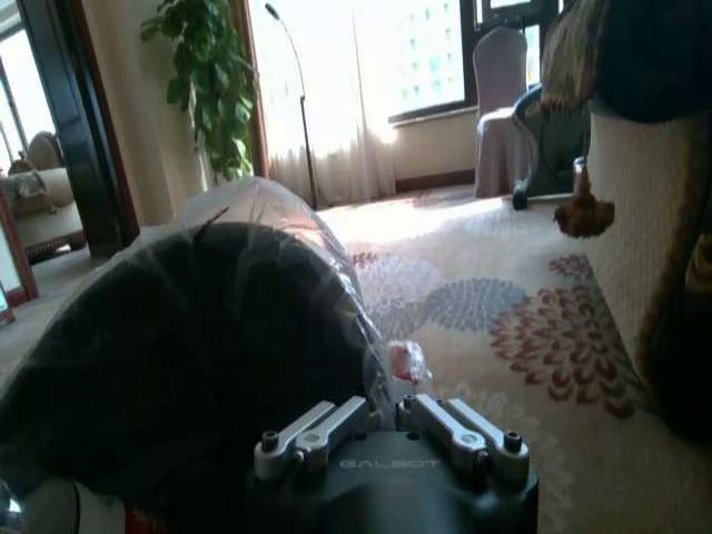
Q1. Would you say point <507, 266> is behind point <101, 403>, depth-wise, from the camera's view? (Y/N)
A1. Y

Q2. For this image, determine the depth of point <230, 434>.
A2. 0.22 meters

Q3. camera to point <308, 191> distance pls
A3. 3.58 meters

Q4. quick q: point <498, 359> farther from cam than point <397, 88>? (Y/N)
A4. N

